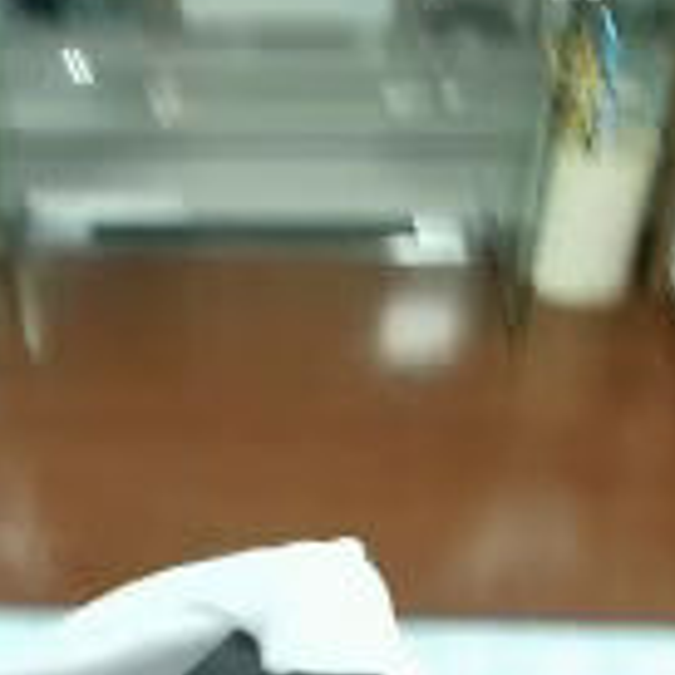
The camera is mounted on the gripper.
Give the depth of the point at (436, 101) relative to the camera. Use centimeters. 135.6 cm
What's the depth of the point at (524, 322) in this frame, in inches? 50.9 in
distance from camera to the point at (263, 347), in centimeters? 123.7 cm
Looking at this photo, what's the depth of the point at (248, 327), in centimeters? 126.9 cm
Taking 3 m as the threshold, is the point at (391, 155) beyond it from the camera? no
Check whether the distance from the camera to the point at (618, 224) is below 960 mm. no
